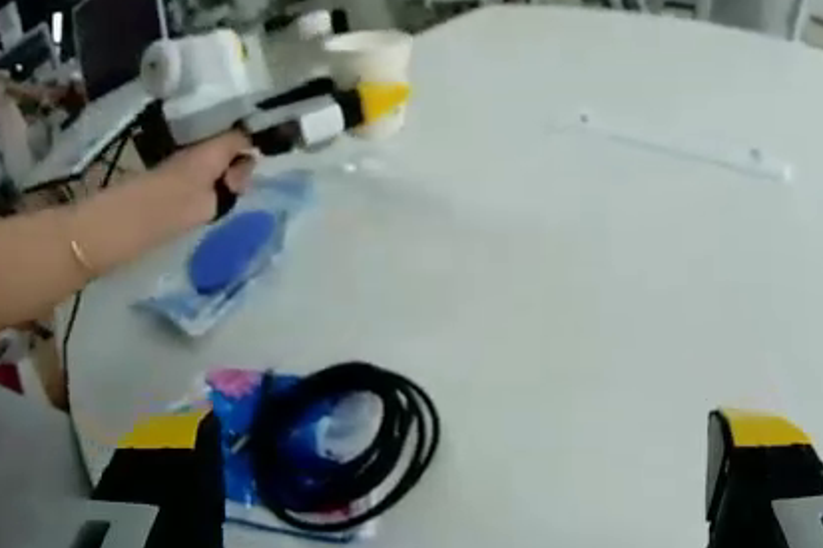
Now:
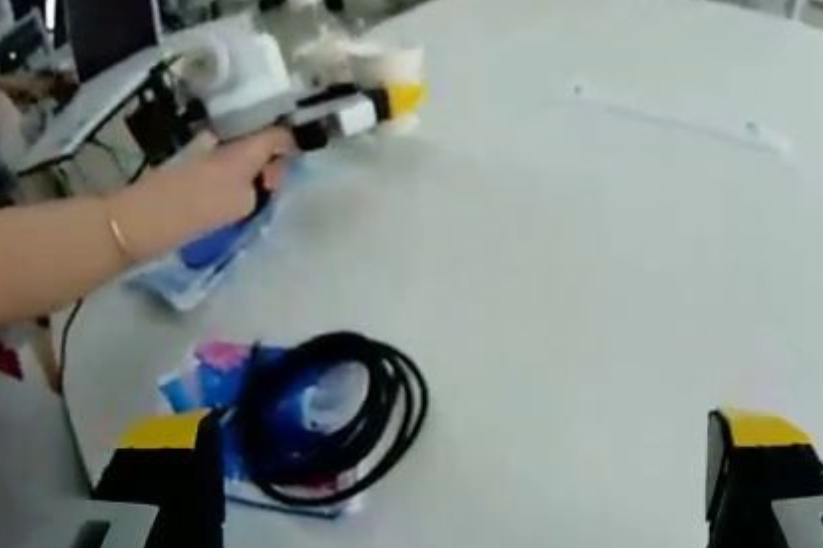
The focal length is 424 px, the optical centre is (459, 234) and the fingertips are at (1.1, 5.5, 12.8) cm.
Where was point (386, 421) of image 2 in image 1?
[399, 450]
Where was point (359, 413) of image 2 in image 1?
[373, 443]
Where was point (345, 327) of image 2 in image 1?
[358, 358]
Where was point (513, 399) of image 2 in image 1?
[521, 428]
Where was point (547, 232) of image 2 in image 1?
[552, 262]
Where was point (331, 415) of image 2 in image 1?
[345, 444]
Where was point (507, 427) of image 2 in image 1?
[515, 455]
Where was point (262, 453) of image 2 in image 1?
[275, 479]
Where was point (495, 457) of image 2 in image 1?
[504, 484]
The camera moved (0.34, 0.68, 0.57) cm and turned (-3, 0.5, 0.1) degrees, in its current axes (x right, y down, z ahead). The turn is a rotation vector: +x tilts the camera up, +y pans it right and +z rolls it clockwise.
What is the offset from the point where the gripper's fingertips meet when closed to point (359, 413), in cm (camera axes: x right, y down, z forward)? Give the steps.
In image 1: (373, 443)
Lens distortion: too large to triangulate
Estimated depth ≈ 17.6 cm
Right of the camera ≈ -4.5 cm
Down from the camera ≈ 8.1 cm
From the fingertips = (right, down, depth) − fingertips = (-4.5, 8.1, 17.6) − (1.1, 5.5, 12.8) = (-5.6, 2.6, 4.8) cm
Between the fingers? no
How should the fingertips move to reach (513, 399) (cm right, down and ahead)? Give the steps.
In image 1: (521, 428)
Lens distortion: too large to triangulate
Estimated depth ≈ 20.8 cm
Right of the camera ≈ 2.8 cm
Down from the camera ≈ 8.6 cm
From the fingertips = (right, down, depth) − fingertips = (2.8, 8.6, 20.8) − (1.1, 5.5, 12.8) = (1.7, 3.1, 8.0) cm
Between the fingers? no
